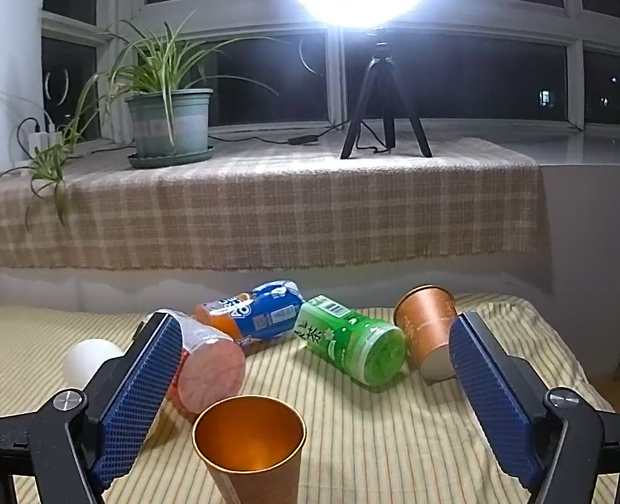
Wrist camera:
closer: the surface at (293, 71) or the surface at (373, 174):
surface at (373, 174)
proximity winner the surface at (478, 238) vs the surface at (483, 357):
surface at (483, 357)
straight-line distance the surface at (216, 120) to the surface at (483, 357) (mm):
1294
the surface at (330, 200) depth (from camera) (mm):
509
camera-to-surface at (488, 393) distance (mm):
88
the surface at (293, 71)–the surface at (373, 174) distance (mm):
837
